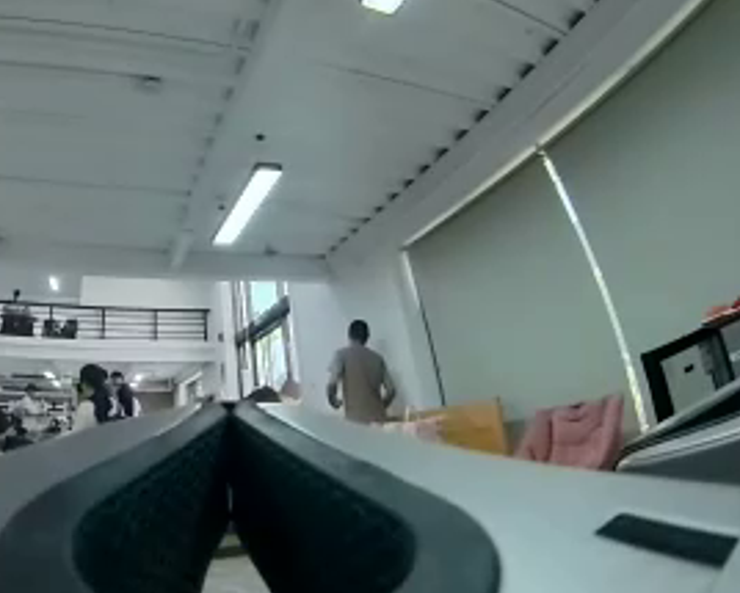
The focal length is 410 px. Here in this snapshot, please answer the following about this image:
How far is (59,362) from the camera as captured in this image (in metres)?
4.073

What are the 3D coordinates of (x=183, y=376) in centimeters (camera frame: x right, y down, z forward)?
(-233.8, 112.8, 515.0)

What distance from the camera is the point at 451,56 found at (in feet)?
7.743

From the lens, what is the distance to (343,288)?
4.797m

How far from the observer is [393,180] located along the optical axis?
3669 millimetres

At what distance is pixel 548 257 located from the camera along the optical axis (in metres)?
3.148

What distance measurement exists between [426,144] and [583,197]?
120.3cm

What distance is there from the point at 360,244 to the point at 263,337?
73.78 inches

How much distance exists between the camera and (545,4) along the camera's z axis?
2.117 metres

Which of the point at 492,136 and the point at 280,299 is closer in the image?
the point at 492,136

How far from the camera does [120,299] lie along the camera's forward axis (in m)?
4.644

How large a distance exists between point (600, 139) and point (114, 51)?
3045mm

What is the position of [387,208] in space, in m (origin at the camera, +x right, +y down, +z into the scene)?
(0.192, -0.842, 4.115)

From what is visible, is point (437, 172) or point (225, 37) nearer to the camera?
point (225, 37)

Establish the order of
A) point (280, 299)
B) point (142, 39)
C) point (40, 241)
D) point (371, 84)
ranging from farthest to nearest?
1. point (280, 299)
2. point (40, 241)
3. point (371, 84)
4. point (142, 39)

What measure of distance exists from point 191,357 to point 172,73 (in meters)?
3.797

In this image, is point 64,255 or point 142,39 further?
point 64,255

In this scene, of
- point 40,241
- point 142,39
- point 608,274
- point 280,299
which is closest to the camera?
point 142,39

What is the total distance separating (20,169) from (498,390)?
4.072 metres

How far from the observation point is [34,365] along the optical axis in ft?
12.878

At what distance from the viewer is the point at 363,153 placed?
10.272 feet

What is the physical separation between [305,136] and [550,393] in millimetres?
2545

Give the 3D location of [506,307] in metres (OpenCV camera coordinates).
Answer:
(1.062, 0.101, 3.447)
